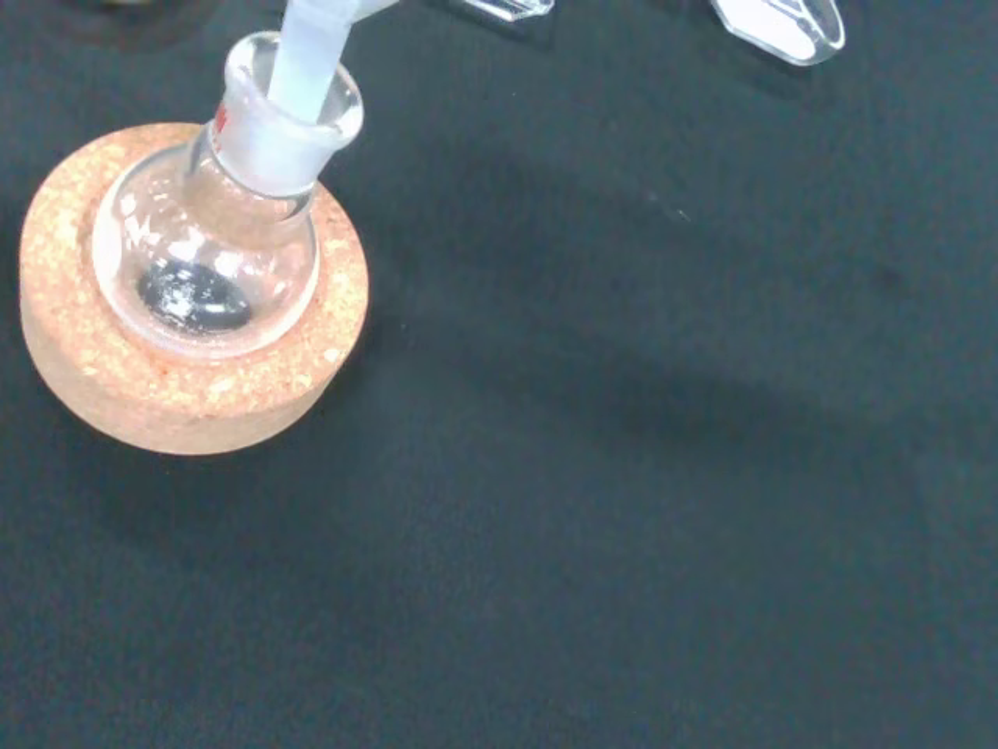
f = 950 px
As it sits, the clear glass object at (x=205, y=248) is 9.0 cm tall.
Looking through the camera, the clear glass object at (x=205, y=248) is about 20.8 cm away.
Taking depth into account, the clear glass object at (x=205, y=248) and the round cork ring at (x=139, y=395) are 3.5 cm apart.
